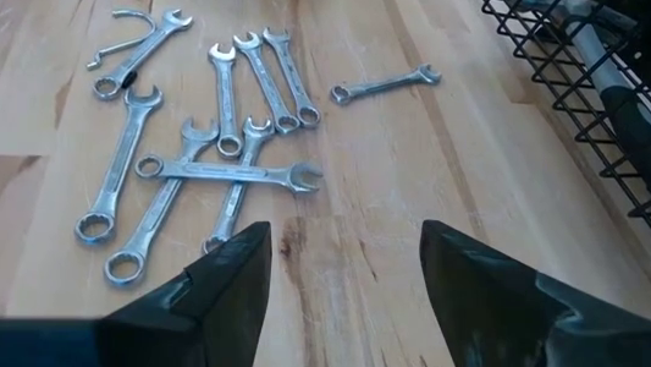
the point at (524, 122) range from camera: 339 mm
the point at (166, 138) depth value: 251 mm
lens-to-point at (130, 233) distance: 212 mm
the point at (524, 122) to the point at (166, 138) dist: 286 mm
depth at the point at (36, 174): 217 mm
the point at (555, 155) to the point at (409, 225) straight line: 156 mm
